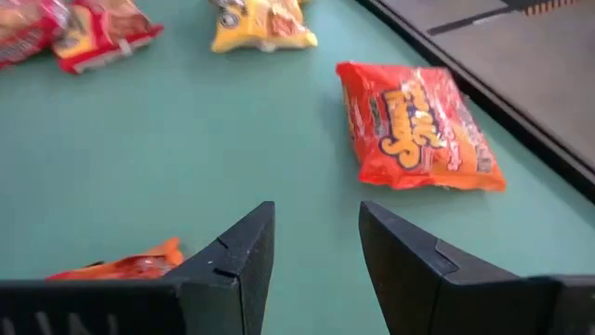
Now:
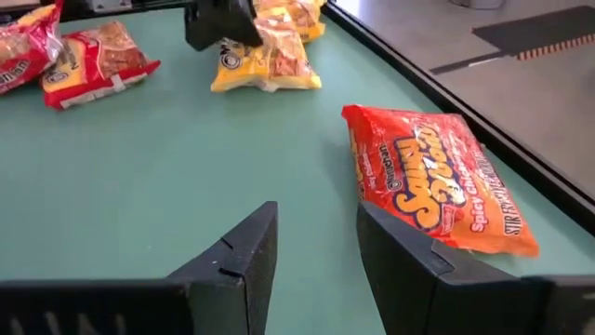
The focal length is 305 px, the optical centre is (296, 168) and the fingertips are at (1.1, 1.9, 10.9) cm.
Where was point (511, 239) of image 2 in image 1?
[482, 177]
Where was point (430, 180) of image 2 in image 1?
[413, 127]
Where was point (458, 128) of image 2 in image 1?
[443, 81]
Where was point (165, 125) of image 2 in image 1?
[173, 85]
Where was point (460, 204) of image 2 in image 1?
[438, 147]
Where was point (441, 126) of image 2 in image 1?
[426, 78]
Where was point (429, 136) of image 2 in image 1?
[414, 88]
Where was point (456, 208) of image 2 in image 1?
[435, 150]
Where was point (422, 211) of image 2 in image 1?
[404, 153]
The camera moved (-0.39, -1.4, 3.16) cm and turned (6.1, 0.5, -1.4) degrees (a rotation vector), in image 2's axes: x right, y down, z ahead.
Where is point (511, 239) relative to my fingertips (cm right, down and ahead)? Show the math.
Match in image 1: (482, 177)
Lens distortion: small
Corrected for the turn = (482, 177) rotated by (-6.1, -0.5, 1.4) degrees = (479, 214)
Parallax in x = 479 − 511 = -32 px
Pixels from centre = 479 − 296 = 183 px
Depth = (focal length × move right − pixels from centre × move ahead) ÷ parallax = (305 × (-0.39) − 183 × 3.16) ÷ (-32) = (-118.95 − 578.28) ÷ (-32) = -697.23 ÷ (-32) = 21.8 cm
Right of the camera ≈ 15.6 cm
Down from the camera ≈ 5.2 cm
From the fingertips = (right, down, depth) − fingertips = (15.6, 5.2, 21.8) − (1.1, 1.9, 10.9) = (14.5, 3.3, 10.9) cm
Would closing now pinch that exact spot? no
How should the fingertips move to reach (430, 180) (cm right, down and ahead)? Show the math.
Match in image 1: (413, 127)
Lens distortion: small, but the shift is too small to rely on once the turn is undone
Estimated depth ≈ 22.1 cm
Right of the camera = (x − centre x) × depth ÷ focal length = (430 − 296) × 22.1 ÷ 305 = 9.7 cm
Down from the camera = (y − centre y) × depth ÷ focal length = (180 − 168) × 22.1 ÷ 305 = 0.9 cm
From the fingertips = (right, down, depth) − fingertips = (9.7, 0.9, 22.1) − (1.1, 1.9, 10.9) = (8.6, -1.0, 11.2) cm
Would closing now pinch that exact spot? no
